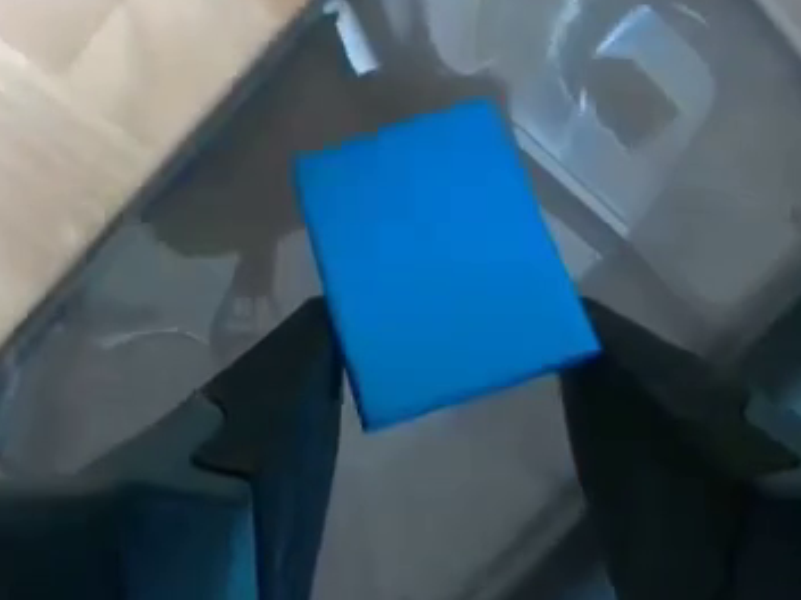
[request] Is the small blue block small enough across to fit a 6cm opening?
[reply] yes
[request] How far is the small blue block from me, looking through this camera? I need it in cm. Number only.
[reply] 8.7
